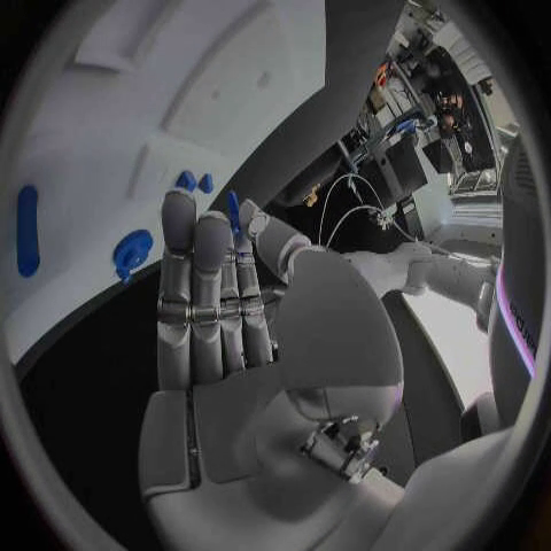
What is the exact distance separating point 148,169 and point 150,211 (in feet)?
0.21

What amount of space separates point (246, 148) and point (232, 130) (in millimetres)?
59

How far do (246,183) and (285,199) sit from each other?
3.373 ft

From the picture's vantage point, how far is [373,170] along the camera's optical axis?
0.88m

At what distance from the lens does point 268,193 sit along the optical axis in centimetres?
53.4

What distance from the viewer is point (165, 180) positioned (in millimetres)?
138

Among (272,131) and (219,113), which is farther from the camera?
(272,131)

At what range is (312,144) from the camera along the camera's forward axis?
0.37 m

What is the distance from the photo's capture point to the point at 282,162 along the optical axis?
1.212 feet

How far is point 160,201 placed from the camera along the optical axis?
0.517 feet

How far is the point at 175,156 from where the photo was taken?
122 mm

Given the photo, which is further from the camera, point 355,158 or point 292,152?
point 355,158

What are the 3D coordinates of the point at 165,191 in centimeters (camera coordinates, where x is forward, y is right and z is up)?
(15.5, -13.0, 8.3)

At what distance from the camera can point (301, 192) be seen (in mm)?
1267

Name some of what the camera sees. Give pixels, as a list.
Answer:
- slim blue peg [234, 211]
- board [138, 103]

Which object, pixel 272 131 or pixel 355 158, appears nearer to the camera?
pixel 272 131

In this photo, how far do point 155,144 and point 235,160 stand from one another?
141 millimetres

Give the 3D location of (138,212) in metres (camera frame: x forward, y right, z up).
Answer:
(0.138, -0.158, 0.059)
